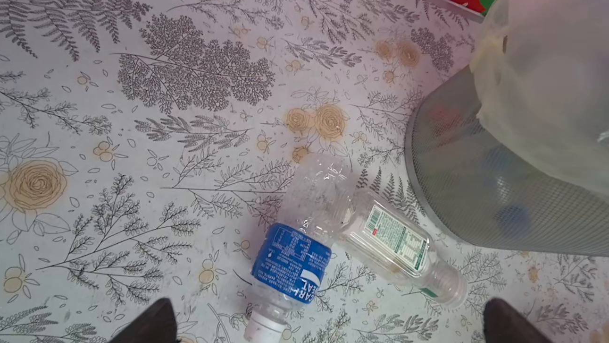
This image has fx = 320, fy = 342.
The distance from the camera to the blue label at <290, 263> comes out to 26.7 cm.
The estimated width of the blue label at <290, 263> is 5.8 cm.
